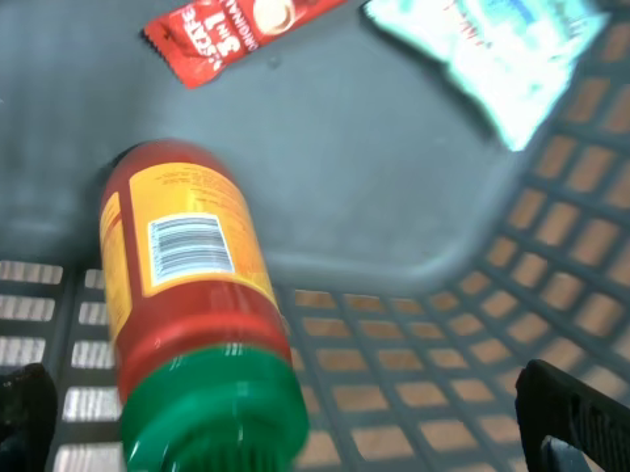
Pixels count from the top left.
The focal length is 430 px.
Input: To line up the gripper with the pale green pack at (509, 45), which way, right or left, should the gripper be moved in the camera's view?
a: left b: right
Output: b: right
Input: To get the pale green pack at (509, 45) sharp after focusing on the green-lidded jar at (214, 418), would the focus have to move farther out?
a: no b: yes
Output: b: yes
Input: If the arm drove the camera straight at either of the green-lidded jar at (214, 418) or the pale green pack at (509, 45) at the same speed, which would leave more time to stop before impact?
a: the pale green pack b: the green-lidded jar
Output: a: the pale green pack
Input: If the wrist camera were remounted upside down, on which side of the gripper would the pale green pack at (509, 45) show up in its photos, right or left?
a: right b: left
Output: b: left
